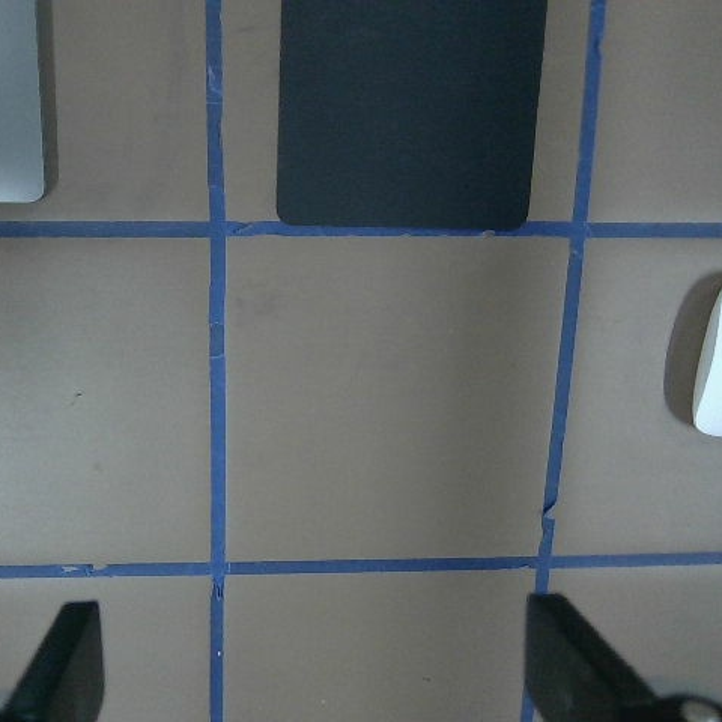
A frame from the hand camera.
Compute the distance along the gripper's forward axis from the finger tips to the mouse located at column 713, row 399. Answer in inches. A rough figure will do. 12 inches
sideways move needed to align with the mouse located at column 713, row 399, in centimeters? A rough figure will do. right 30 centimeters
